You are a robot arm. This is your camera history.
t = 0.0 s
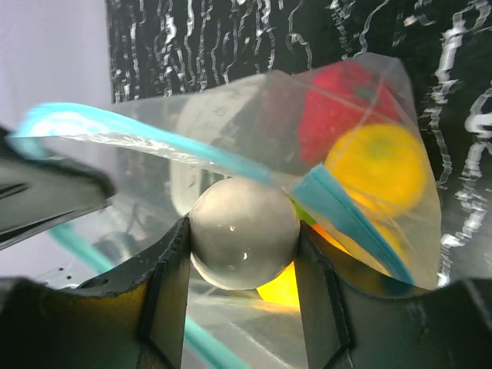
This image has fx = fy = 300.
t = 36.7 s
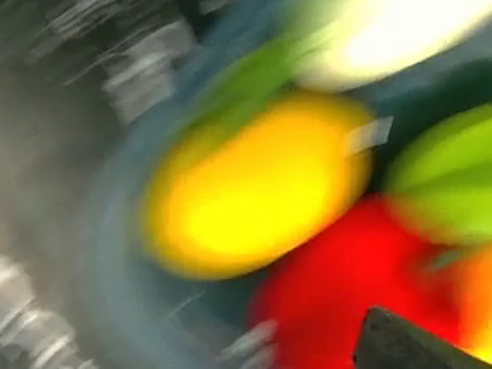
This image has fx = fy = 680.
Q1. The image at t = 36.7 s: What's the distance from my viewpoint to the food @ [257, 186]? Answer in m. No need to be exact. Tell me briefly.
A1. About 0.27 meters from the camera.

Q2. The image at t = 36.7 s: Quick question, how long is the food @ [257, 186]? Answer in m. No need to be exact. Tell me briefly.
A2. around 0.10 meters

